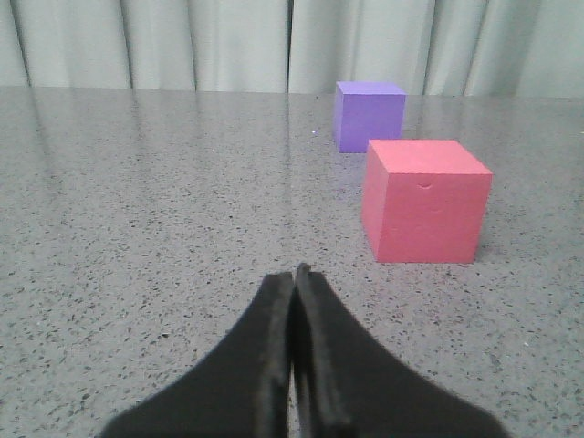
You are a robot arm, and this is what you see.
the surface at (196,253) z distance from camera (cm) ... 28.3
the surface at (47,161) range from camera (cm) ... 42.1
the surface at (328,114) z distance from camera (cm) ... 59.2
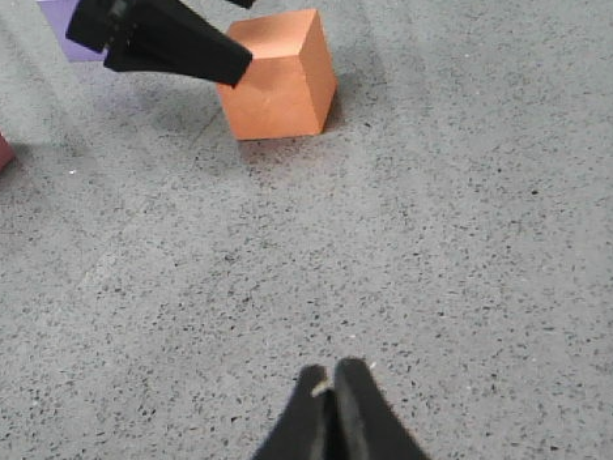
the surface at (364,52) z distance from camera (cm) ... 49.4
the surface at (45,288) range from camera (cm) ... 38.0
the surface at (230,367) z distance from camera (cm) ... 30.2
